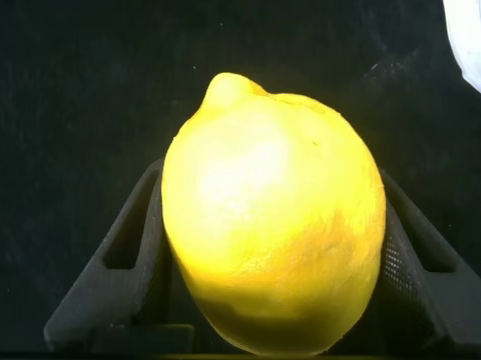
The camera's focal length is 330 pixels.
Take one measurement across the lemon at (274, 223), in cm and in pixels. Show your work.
Actual span: about 6.5 cm
Edges: (163, 187), (379, 257)
Span in the image = sqrt((379 - 163)^2 + (257 - 187)^2) = 227 px
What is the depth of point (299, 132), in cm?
8.1
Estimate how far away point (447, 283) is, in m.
0.08
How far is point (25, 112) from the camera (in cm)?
13.4
